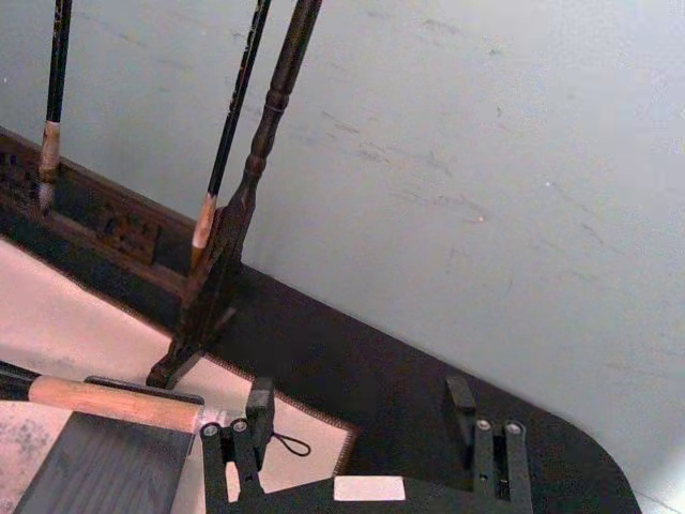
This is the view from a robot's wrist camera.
sensor-to-point at [325, 62] distance: 384 mm
the point at [127, 486] depth (from camera): 186 mm
the point at [603, 289] depth (from camera): 386 mm
measured depth of the point at [661, 254]: 363 mm
viewer distance to the point at [412, 260]: 427 mm
